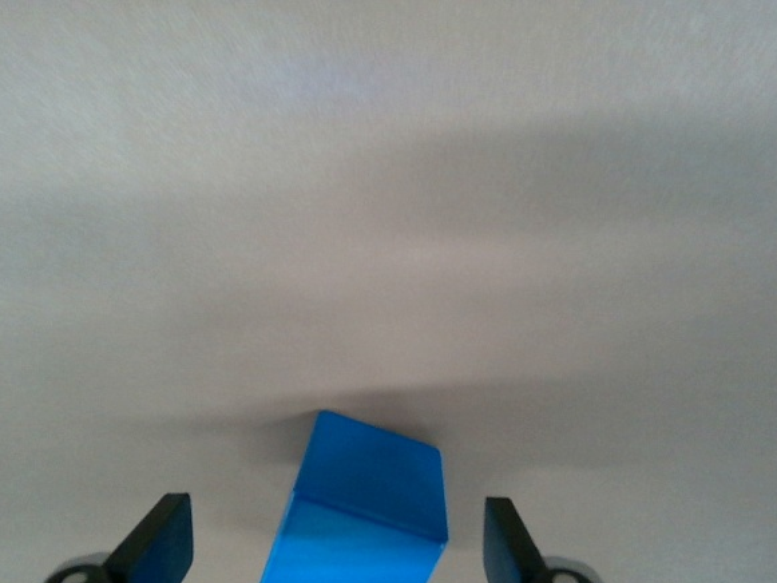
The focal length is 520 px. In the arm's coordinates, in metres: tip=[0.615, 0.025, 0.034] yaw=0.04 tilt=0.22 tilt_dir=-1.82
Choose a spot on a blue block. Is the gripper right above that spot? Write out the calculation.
Blue block: pixel (364, 528)
Where the gripper would land: (343, 511)
Error right in the picture ≈ 0.008 m
Error up in the picture ≈ 0.007 m (measured in the arm's xy plane; from this camera angle, the point appears below the landing spot)
Picture right, in the arm's axes = (cos(yaw), sin(yaw)) = (cos(0.04), sin(0.04)) = (0.999, 0.040)
Picture up, in the arm's axes = (-sin(yaw), cos(yaw)) = (-0.040, 0.999)
Move = error right · picture right + error up · picture up = 0.008 · (0.999, 0.040) + 0.007 · (-0.040, 0.999) = (0.008, 0.007) m
Target = tip + move = (0.615, 0.025) + (0.008, 0.007) = (0.623, 0.032) m
Distance to move = √(0.008² + 0.007²) = 0.011 m
Lined up (within 0.02 m)? 0.011 < 0.02, so yes
